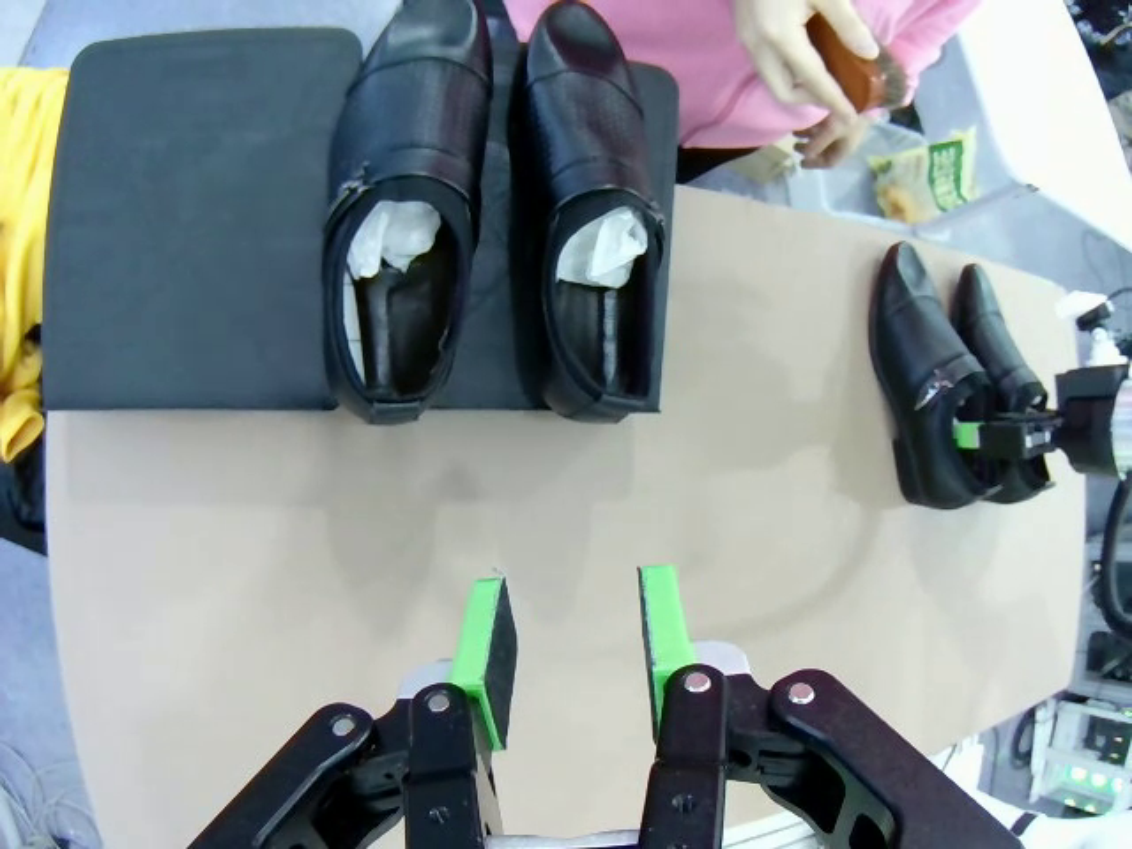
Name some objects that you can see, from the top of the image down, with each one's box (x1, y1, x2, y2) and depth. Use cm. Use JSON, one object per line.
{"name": "black leather shoe", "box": [324, 0, 492, 423], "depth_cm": 30.8}
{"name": "black leather shoe", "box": [520, 0, 667, 421], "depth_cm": 34.1}
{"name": "black mat", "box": [42, 27, 677, 410], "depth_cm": 33.3}
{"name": "green snack bag", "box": [868, 129, 976, 225], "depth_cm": 162.9}
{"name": "white tissue paper", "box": [347, 202, 440, 279], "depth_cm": 33.0}
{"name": "white tissue paper", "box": [557, 207, 647, 288], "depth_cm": 34.5}
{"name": "black leather shoe", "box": [870, 242, 992, 509], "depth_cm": 54.1}
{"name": "black leather shoe", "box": [952, 265, 1051, 504], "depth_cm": 59.5}

